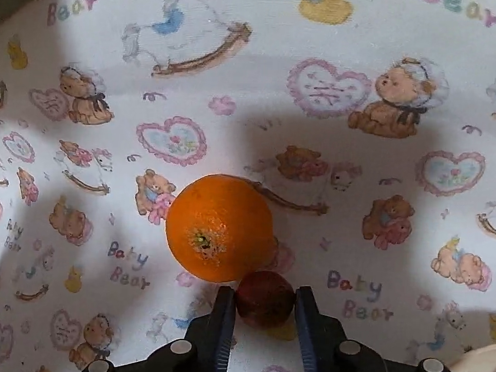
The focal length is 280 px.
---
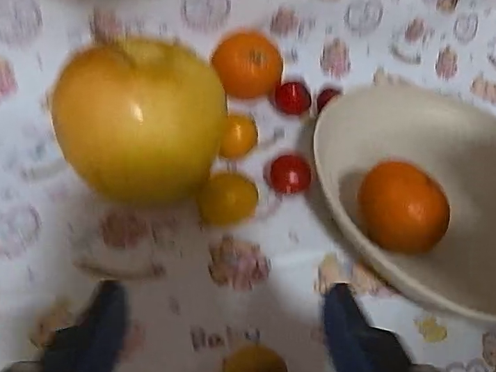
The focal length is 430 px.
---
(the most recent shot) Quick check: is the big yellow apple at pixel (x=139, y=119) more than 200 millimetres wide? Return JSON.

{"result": false}

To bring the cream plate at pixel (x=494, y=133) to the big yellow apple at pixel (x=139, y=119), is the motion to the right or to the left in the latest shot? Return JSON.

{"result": "left"}

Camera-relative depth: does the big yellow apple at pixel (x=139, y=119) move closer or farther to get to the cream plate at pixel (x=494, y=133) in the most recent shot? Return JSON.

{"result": "farther"}

